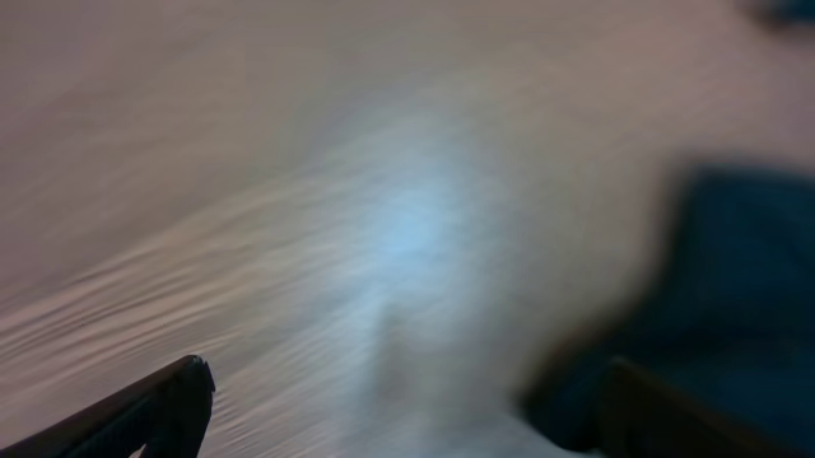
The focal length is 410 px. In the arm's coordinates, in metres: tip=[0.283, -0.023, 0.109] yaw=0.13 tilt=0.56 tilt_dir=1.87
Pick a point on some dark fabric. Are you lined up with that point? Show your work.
Dark fabric: at (720, 330)
Where the gripper would land: (427, 324)
Gap right in the image: about 0.141 m
Gap up in the image: about 0.000 m
Image right, in the arm's axes = (cos(yaw), sin(yaw)) = (cos(0.13), sin(0.13)) = (0.992, 0.130)
Image up, in the arm's axes = (-sin(yaw), cos(yaw)) = (-0.130, 0.992)
Move = gap right * image right + gap up * image up = 0.141 * (0.992, 0.130) + 0.000 * (-0.130, 0.992) = (0.140, 0.018) m
Goal = tip + move = (0.283, -0.023) + (0.140, 0.018) = (0.423, -0.005) m
Length of the move = sqrt(0.140^2 + 0.018^2) = 0.141 m
Lined up (within 0.02 m)? 0.141 >= 0.02, so no
